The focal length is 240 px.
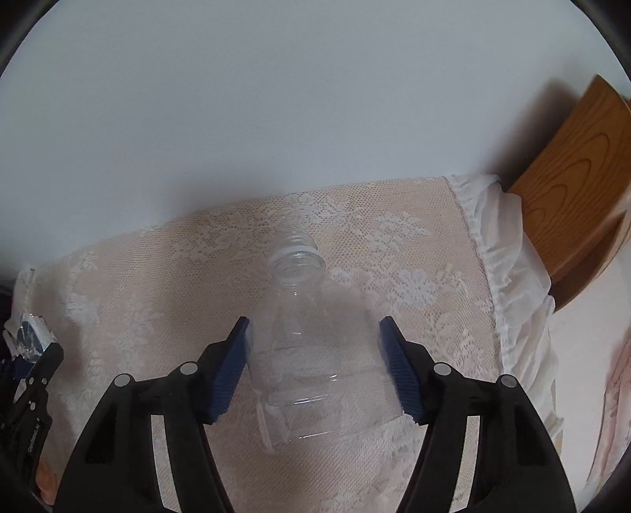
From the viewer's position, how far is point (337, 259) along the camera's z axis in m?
0.17

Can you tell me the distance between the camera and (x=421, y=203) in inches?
7.30

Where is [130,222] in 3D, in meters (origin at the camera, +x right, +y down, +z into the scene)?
(-0.172, -0.034, 0.178)

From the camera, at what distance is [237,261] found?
0.17 m

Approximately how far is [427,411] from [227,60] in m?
0.18

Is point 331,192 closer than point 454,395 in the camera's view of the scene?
No

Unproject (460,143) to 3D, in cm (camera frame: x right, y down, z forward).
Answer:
(12.6, -10.1, 16.5)

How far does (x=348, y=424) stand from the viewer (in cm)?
12.5

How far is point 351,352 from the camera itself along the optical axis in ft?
0.46

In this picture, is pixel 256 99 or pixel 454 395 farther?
pixel 256 99

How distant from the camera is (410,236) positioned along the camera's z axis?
174 mm

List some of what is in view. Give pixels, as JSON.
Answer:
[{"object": "clear plastic bottle", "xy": [316, 375]}]

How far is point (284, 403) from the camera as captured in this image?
0.13 metres

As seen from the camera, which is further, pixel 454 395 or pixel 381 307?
pixel 381 307

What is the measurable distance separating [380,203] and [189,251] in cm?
15.3

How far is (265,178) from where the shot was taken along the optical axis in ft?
0.58

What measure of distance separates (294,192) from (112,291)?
0.18 meters

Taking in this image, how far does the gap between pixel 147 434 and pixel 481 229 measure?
0.832ft
